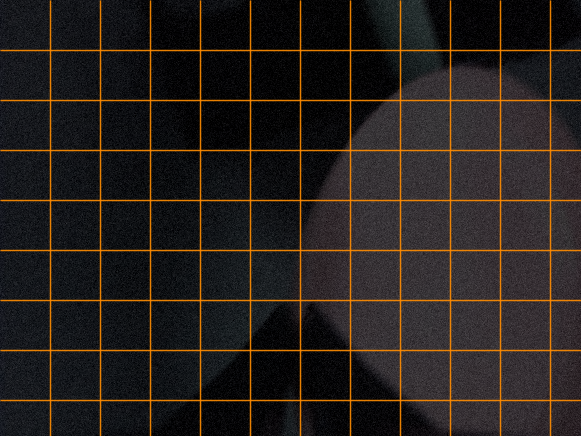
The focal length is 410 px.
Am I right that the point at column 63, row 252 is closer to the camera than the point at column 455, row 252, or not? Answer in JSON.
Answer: {"estimate": false}
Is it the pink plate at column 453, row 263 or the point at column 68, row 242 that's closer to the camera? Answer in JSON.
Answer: {"estimate": "pink plate at column 453, row 263"}
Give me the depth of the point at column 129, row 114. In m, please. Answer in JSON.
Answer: {"estimate_m": 0.355}
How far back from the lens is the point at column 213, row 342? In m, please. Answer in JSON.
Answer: {"estimate_m": 0.348}
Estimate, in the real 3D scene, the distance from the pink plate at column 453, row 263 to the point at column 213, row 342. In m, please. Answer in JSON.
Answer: {"estimate_m": 0.225}
